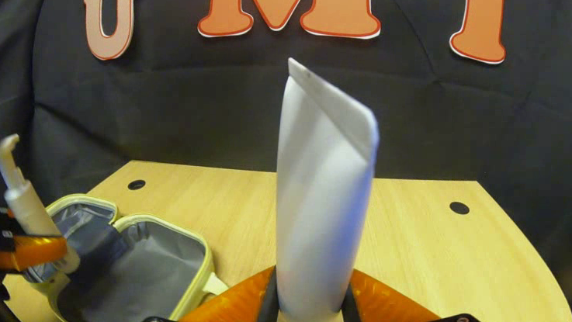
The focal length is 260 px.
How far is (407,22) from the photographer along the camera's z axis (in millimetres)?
348

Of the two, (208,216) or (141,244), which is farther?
(208,216)

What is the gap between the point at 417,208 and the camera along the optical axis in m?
0.474

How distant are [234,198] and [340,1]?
1.626ft

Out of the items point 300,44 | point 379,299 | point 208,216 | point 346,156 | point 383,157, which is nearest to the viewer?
point 346,156

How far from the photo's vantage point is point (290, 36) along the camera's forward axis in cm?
40.6

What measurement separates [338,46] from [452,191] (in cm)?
47.3

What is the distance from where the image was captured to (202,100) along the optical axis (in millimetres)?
516

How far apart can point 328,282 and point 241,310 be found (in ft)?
0.143

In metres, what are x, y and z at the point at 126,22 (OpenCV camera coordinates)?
(-0.371, -0.351, 0.389)

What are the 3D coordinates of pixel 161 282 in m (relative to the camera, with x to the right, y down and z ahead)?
(-0.199, 0.213, 0.309)

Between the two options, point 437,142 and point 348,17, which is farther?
point 437,142

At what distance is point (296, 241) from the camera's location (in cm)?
9.0

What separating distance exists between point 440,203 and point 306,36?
19.46 inches

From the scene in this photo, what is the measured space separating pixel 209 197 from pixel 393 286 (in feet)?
1.373

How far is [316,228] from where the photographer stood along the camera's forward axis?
0.083 metres

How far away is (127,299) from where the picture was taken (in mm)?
260

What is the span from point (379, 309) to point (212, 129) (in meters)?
0.545

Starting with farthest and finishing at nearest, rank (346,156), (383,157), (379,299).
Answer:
(383,157) > (379,299) > (346,156)

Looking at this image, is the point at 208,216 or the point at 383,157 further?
the point at 383,157

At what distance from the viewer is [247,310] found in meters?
0.093

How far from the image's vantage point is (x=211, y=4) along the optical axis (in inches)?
14.88

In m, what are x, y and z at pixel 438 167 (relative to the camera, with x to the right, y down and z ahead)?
(0.377, 0.018, 0.530)
